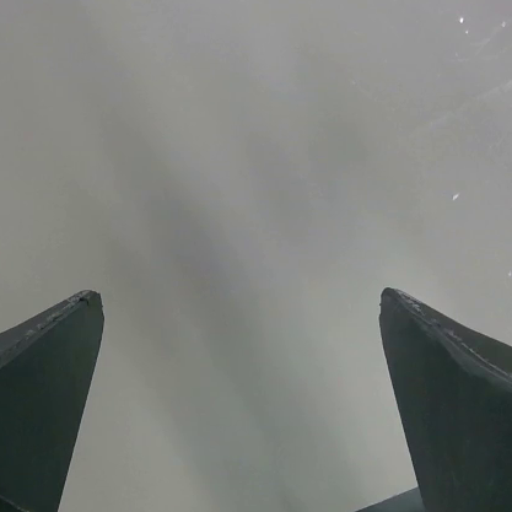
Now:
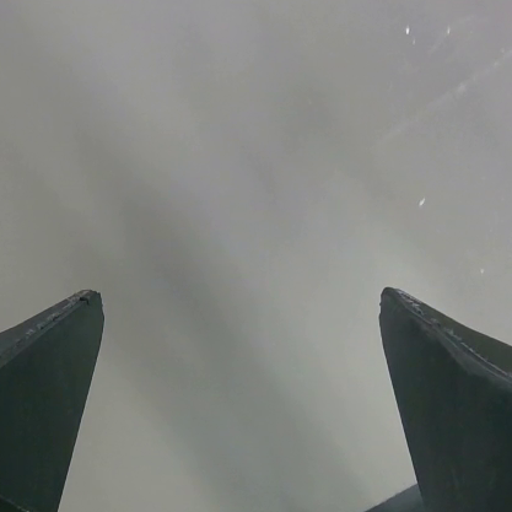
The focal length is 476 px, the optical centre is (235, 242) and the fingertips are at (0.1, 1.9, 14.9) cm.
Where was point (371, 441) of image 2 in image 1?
[376, 436]
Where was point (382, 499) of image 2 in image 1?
[379, 499]
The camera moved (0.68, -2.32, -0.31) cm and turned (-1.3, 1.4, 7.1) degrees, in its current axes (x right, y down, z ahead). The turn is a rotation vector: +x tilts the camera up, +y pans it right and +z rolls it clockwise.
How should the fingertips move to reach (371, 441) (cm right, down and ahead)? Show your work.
Same point in image 1: (376, 436)
Lens distortion: small
Without the rotation = (376, 436) rotated by (1.3, -1.4, -7.1) degrees = (384, 404)
Parallax in y = 404 - 441 = -37 px
Pixels from centre = 404 - 242 = 162 px
Depth = (focal length * move down - pixels from centre * move ahead) / parallax = (476 * (-2.32) - 162 * (-0.31)) / (-37) = (-1104.32 - (-50.22)) / (-37) = -1054.1 / (-37) = 28.5 cm
Right of the camera = (x - centre x) * depth / focal length = (371 - 235) * 28.5 / 476 = 8.1 cm
Down from the camera = (y - centre y) * depth / focal length = (441 - 242) * 28.5 / 476 = 11.9 cm
From the fingertips = (right, down, depth) - fingertips = (8.1, 11.9, 28.5) - (0.1, 1.9, 14.9) = (8.0, 10.0, 13.6) cm
Would closing now pinch that exact spot? no
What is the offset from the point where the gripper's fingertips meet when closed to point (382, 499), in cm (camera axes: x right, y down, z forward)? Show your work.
Same point in image 1: (379, 499)
Lens distortion: small
Without the rotation = (379, 499) rotated by (1.3, -1.4, -7.1) degrees = (394, 465)
Parallax in y = 465 - 499 = -34 px
Pixels from centre = 465 - 242 = 223 px
Depth = (focal length * move down - pixels from centre * move ahead) / parallax = (476 * (-2.32) - 223 * (-0.31)) / (-34) = (-1104.32 - (-69.13)) / (-34) = -1035.19 / (-34) = 30.4 cm
Right of the camera ≈ 9.5 cm
Down from the camera ≈ 16.6 cm
From the fingertips = (right, down, depth) - fingertips = (9.5, 16.6, 30.4) - (0.1, 1.9, 14.9) = (9.4, 14.7, 15.5) cm
Would closing now pinch that exact spot? no
